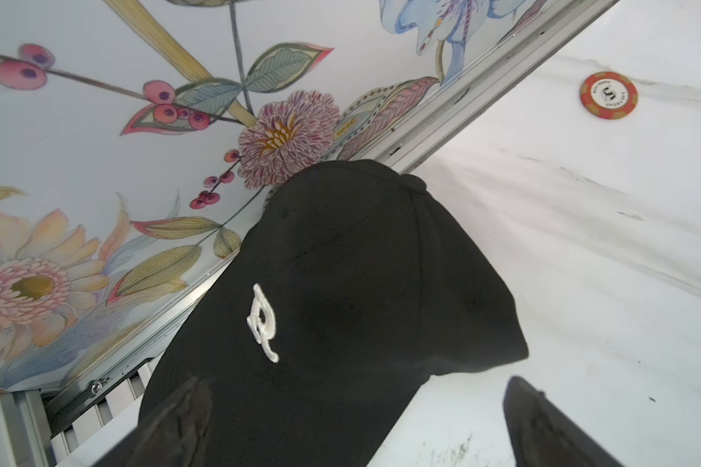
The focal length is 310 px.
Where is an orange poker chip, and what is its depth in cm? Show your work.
Position in the image: (609, 95)
Opposite edges: (609, 71), (609, 119)
Span in pixels = 119 - 71 = 48 px
True span: about 3.8 cm
Depth = focal length * true span / span in pixels = 310 * 3.8 / 48 = 24.5 cm
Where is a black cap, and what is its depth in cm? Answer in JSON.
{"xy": [357, 301], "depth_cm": 14.2}
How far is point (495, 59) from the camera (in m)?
0.31
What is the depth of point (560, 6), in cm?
32.6
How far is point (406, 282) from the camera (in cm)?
14.3
